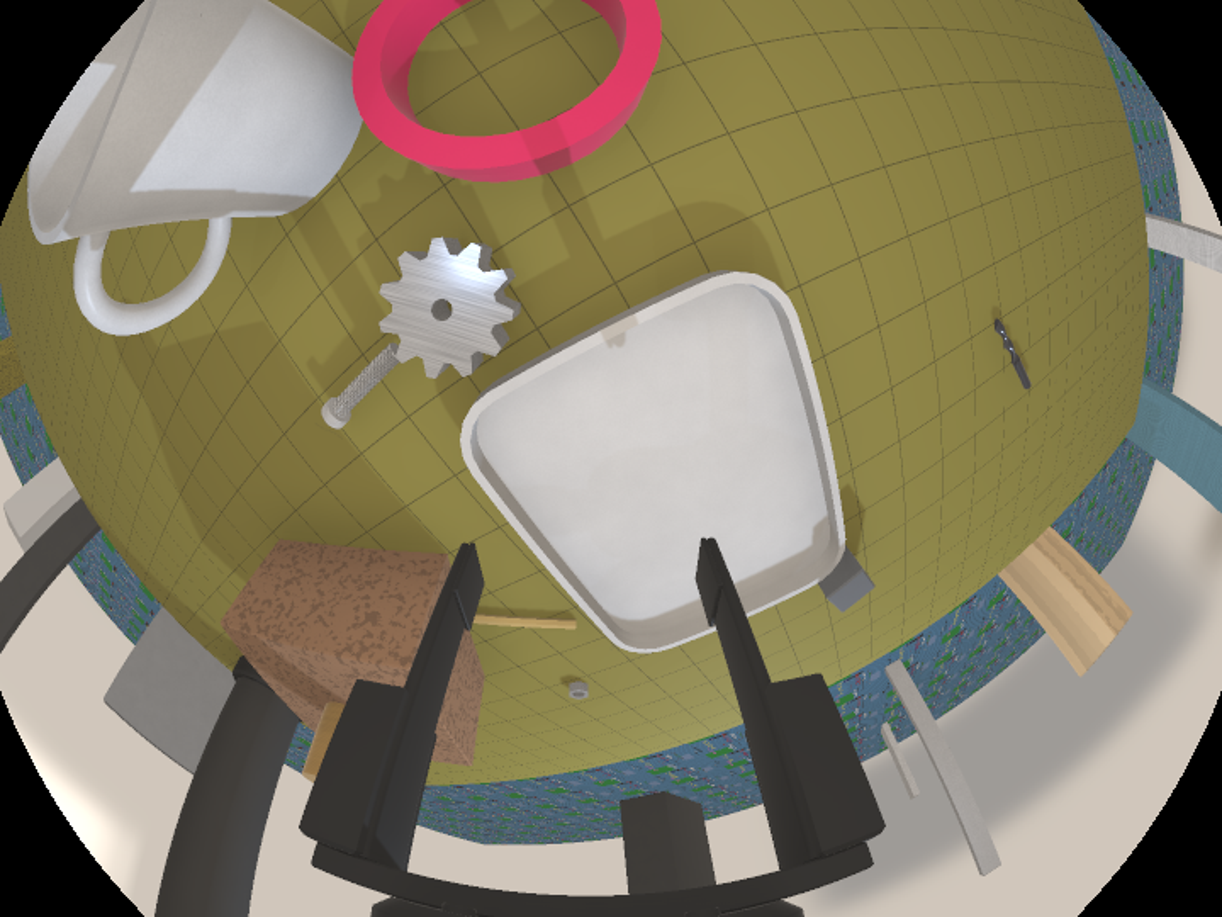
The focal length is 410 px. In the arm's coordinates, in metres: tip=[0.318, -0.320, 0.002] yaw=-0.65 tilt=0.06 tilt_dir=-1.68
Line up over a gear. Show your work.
Gear: at (467, 301)
Going straight down, the gripper lands at: (585, 499)
Gap right in the picture: about -0.035 m
Gap up in the picture: about 0.084 m
Picture right, in the arm's axes = (cos(yaw), sin(yaw)) = (cos(-0.65), sin(-0.65)) = (0.796, -0.605)
Picture up, in the arm's axes = (-sin(yaw), cos(yaw)) = (0.605, 0.796)
Move = gap right * picture right + gap up * picture up = -0.035 * (0.796, -0.605) + 0.084 * (0.605, 0.796) = (0.023, 0.088) m
Target = tip + move = (0.318, -0.320) + (0.023, 0.088) = (0.341, -0.232) m
Distance to move = sqrt(0.023^2 + 0.088^2) = 0.091 m
Lined up before the move (within 0.02 m)? 0.091 >= 0.02, so no
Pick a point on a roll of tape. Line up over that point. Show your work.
Roll of tape: at (501, 150)
Going straight down, the gripper lands at: (585, 499)
Gap right in the picture: about -0.021 m
Gap up in the picture: about 0.130 m
Picture right, in the arm's axes = (cos(yaw), sin(yaw)) = (cos(-0.65), sin(-0.65)) = (0.796, -0.605)
Picture up, in the arm's axes = (-sin(yaw), cos(yaw)) = (0.605, 0.796)
Move = gap right * picture right + gap up * picture up = -0.021 * (0.796, -0.605) + 0.130 * (0.605, 0.796) = (0.062, 0.116) m
Target = tip + move = (0.318, -0.320) + (0.062, 0.116) = (0.380, -0.204) m
Distance to move = sqrt(0.062^2 + 0.116^2) = 0.132 m
Lined up before the move (within 0.02 m)? 0.132 >= 0.02, so no
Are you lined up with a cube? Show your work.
Cube: at (846, 583)
Going straight down, the gripper lands at: (585, 499)
Gap right in the picture: about 0.133 m
Gap up in the picture: about -0.050 m
Picture right, in the arm's axes = (cos(yaw), sin(yaw)) = (cos(-0.65), sin(-0.65)) = (0.796, -0.605)
Picture up, in the arm's axes = (-sin(yaw), cos(yaw)) = (0.605, 0.796)
Move = gap right * picture right + gap up * picture up = 0.133 * (0.796, -0.605) + (-0.050) * (0.605, 0.796) = (0.076, -0.120) m
Target = tip + move = (0.318, -0.320) + (0.076, -0.120) = (0.394, -0.440) m
Distance to move = sqrt(0.076^2 + (-0.120)^2) = 0.142 m
Lined up (within 0.02 m)? 0.142 >= 0.02, so no
